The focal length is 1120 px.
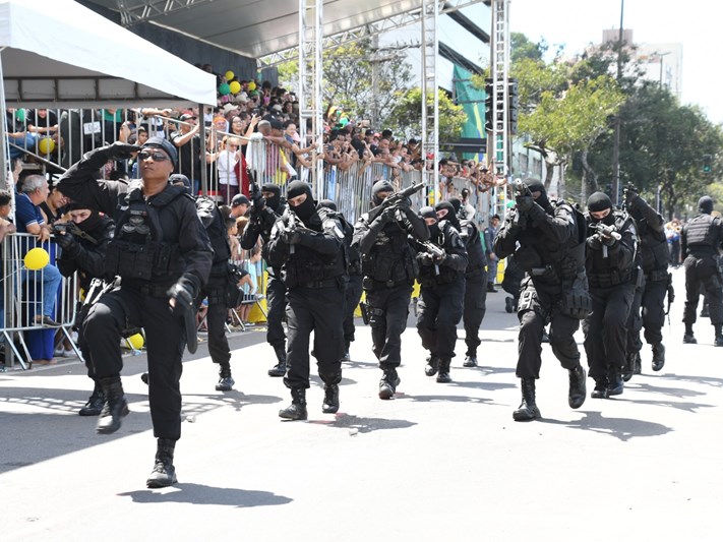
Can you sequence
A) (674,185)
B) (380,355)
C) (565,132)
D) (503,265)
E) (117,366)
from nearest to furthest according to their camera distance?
(117,366), (380,355), (503,265), (565,132), (674,185)

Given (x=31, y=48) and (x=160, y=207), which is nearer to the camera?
(x=160, y=207)

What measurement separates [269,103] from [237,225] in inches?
366

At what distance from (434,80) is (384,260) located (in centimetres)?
1612

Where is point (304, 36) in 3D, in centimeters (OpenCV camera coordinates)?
(-91, -375, 1790)

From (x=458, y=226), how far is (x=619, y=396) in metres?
2.61

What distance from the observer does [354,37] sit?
31.0 metres

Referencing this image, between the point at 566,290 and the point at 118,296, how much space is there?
12.4ft

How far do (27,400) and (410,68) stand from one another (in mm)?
35747

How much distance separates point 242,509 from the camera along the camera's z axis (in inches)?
221

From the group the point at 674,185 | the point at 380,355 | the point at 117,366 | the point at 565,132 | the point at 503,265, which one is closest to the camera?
the point at 117,366

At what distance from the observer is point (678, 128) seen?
219 ft

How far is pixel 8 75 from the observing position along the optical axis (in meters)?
13.4

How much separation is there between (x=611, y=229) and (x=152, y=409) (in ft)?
16.1

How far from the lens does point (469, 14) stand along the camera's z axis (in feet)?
230

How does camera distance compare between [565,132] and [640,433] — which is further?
[565,132]

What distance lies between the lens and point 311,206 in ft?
28.3

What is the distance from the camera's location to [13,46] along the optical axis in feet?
33.2

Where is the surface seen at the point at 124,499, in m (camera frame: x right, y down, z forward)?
(-1.23, 1.19, 5.83)

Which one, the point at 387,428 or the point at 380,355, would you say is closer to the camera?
the point at 387,428

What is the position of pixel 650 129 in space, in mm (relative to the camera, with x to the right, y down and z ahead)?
(17058, -8349, 66242)

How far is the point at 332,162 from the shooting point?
18.5 m

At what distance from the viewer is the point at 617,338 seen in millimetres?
9632
